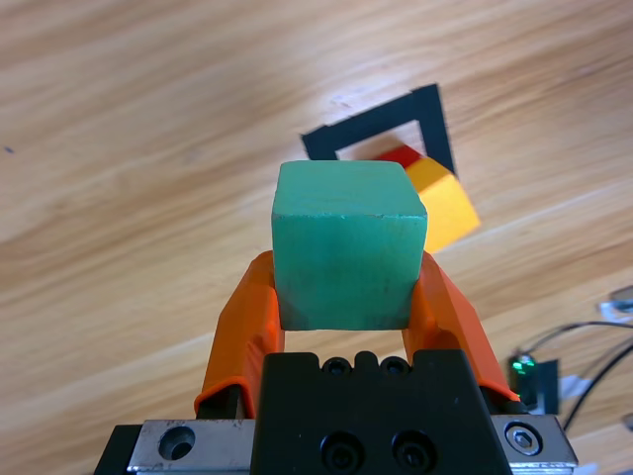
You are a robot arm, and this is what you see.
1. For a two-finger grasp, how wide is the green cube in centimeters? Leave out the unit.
4.0
